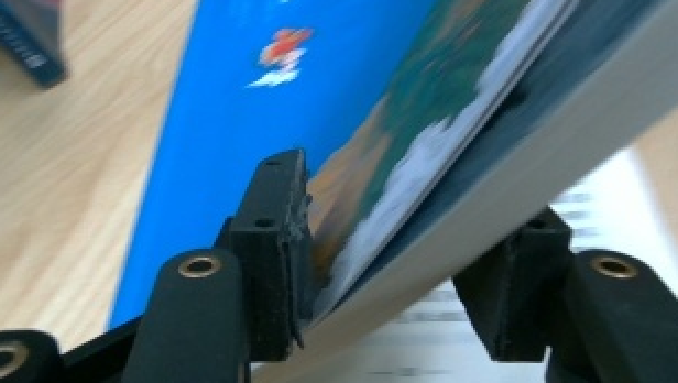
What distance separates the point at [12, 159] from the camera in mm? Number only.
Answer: 224
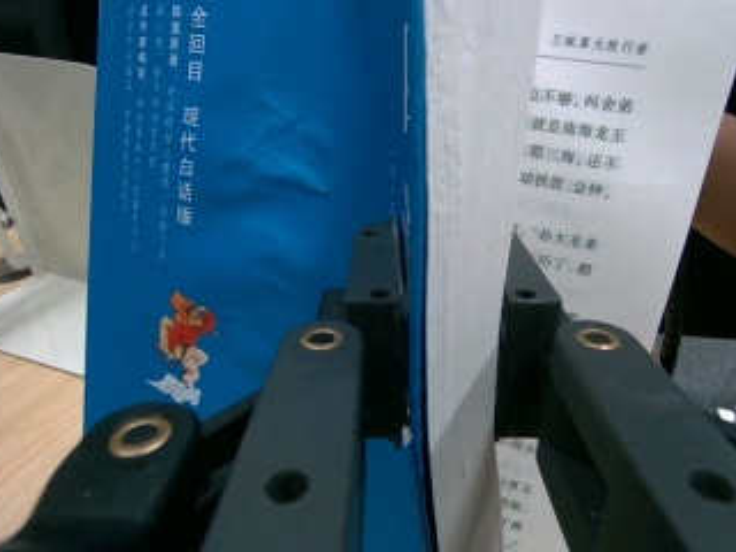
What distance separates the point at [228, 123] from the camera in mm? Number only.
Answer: 164
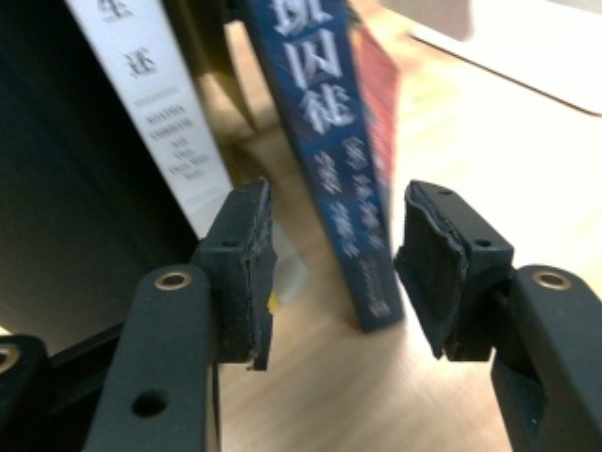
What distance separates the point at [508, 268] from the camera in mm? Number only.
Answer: 77
